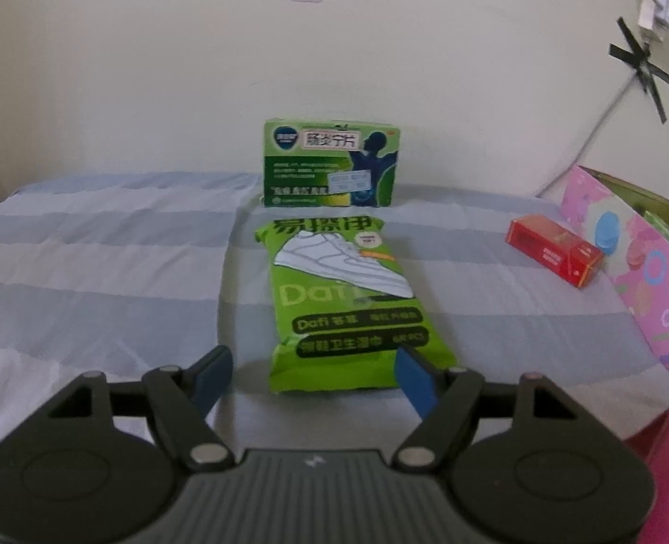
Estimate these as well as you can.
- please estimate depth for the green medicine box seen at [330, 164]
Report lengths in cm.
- 28.3 centimeters
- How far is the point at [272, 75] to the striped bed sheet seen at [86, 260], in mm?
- 253 millimeters
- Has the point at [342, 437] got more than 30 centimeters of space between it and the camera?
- no
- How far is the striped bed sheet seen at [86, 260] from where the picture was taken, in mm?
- 242 millimeters
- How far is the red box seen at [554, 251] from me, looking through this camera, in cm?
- 26.1 centimeters
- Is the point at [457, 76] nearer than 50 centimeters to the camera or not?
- yes
